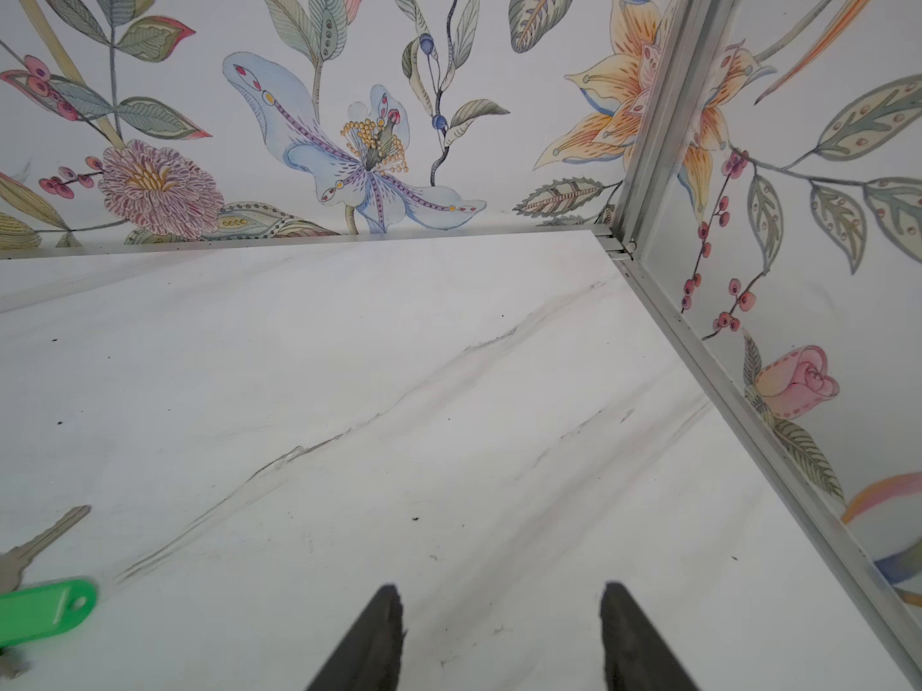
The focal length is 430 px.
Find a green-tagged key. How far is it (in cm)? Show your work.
Pixel: (17, 618)
Edge pixels: (10, 592), (24, 643)
Span in the image = √((24 − 10)² + (643 − 592)²) = 53 px
Actual span ≈ 2.2 cm
Depth = focal length × actual span / span in the image = 430 × 2.2 / 53 = 17.8 cm
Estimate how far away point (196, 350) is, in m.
0.303
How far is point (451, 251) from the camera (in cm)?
41.4
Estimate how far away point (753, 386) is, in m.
0.381
